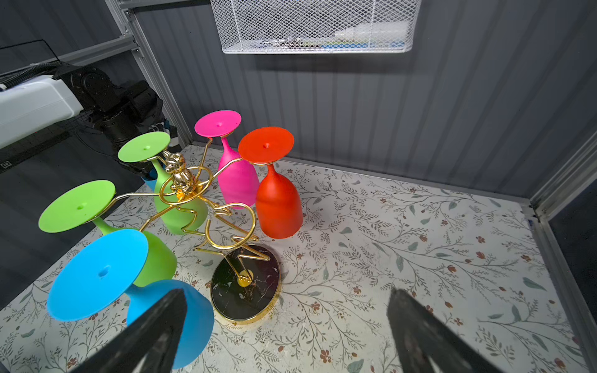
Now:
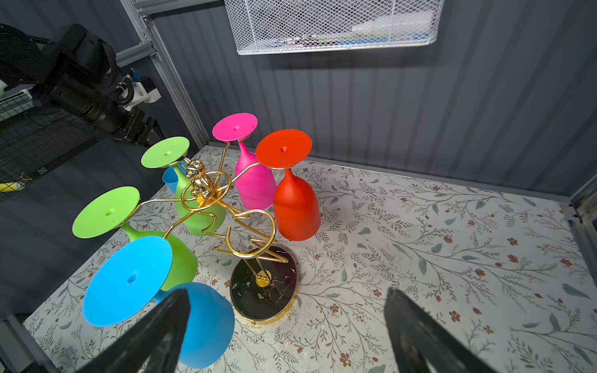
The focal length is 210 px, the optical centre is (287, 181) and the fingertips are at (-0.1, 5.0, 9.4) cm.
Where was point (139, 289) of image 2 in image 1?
[111, 282]
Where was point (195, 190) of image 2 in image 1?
[175, 184]
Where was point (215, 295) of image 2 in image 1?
[196, 294]
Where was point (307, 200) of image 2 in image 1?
[289, 197]
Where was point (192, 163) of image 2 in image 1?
[172, 156]
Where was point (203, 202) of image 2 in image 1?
[183, 197]
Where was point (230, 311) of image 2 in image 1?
[210, 312]
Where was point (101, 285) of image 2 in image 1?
[68, 280]
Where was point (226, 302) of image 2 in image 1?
[207, 302]
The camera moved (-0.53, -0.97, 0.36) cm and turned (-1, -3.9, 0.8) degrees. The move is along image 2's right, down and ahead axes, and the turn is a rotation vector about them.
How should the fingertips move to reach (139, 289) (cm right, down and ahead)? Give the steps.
Same point in image 1: (111, 282)
Lens distortion: small
Without the rotation = (111, 282) rotated by (1, 3.9, -0.8) degrees = (137, 275)
Shift in y = 275 - 289 = -14 px
Pixels from centre = 275 - 181 = 94 px
Depth = (focal length * move down - pixels from centre * move ahead) / shift = (210 * (-0.97) - 94 * 0.36) / (-14) = (-203.7 - 33.84) / (-14) = -237.54 / (-14) = 17.0 cm
Right of the camera ~ -12.0 cm
Down from the camera ~ 8.2 cm
From the fingertips = (right, down, depth) - fingertips = (-12.0, 8.2, 17.0) - (-0.1, 5.0, 9.4) = (-11.9, 3.2, 7.6) cm
Between the fingers? no
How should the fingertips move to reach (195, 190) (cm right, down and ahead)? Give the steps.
Same point in image 1: (175, 184)
Lens distortion: small
Without the rotation = (175, 184) rotated by (1, 3.9, -0.8) degrees = (193, 182)
Shift in y = 182 - 190 = -8 px, too small to triangulate
Estimated depth ~ 26.8 cm
Right of the camera ~ -11.8 cm
Down from the camera ~ 1.0 cm
From the fingertips = (right, down, depth) - fingertips = (-11.8, 1.0, 26.8) - (-0.1, 5.0, 9.4) = (-11.7, -4.0, 17.4) cm
Between the fingers? no
